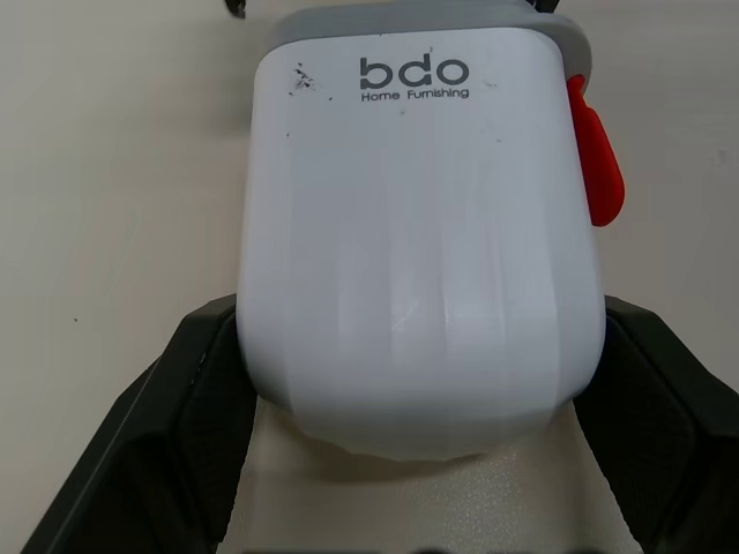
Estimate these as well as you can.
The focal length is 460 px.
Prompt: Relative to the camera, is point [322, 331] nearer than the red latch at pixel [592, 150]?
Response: Yes.

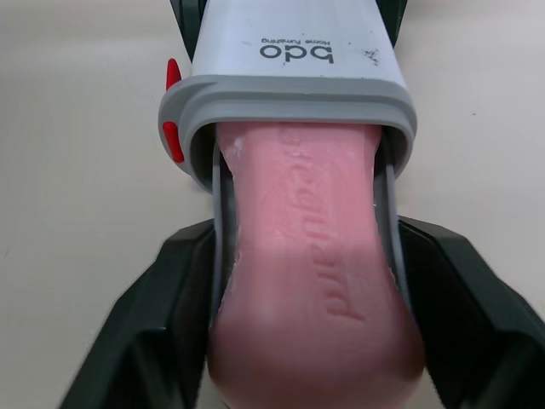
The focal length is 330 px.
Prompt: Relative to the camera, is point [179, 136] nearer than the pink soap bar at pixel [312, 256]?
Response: No.

